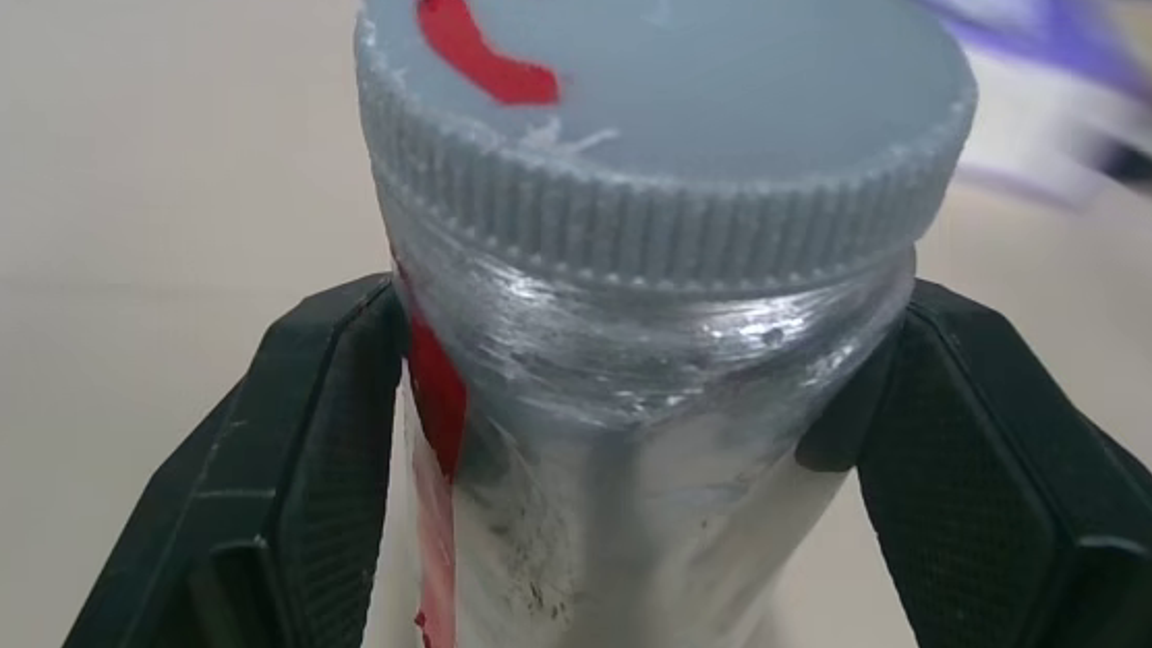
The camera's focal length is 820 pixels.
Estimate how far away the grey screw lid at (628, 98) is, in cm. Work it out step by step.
Real size ≈ 5.0 cm
Edges: (359, 83), (971, 118)
Size in pixels = √((971 − 359)² + (118 − 83)²) = 613 px
Distance = focal length × real size ÷ size in pixels = 820 × 5.0 ÷ 613 = 6.7 cm
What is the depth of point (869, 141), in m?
0.062
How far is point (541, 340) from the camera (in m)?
0.065
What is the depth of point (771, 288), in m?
0.061
